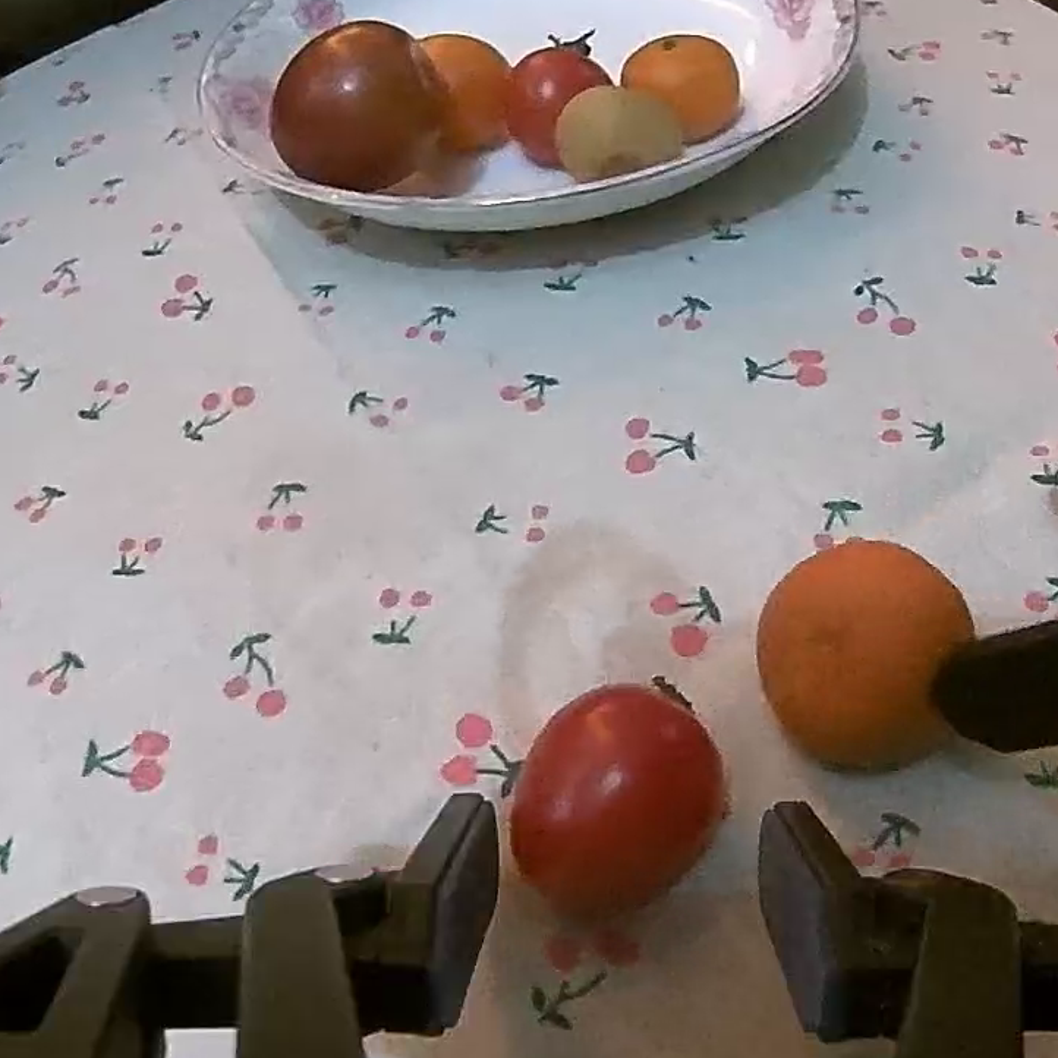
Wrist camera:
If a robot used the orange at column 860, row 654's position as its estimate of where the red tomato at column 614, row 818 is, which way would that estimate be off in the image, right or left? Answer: right
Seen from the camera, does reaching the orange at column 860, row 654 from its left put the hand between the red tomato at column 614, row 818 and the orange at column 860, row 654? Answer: yes
